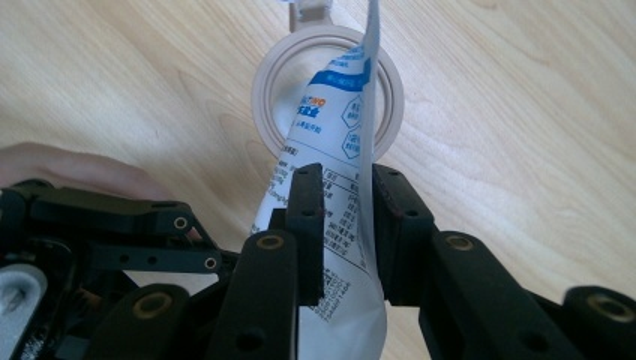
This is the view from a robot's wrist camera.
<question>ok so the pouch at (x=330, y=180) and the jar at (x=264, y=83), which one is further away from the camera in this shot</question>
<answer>The jar.</answer>
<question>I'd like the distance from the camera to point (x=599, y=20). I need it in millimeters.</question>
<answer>It's roughly 273mm from the lens.</answer>
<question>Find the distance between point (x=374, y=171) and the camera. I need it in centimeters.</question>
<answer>Estimated at 10.7cm.</answer>
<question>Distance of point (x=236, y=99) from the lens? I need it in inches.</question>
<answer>Depth: 10.0in.</answer>
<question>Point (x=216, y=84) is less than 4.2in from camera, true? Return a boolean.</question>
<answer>false</answer>
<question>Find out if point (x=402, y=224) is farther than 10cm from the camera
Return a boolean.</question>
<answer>false</answer>
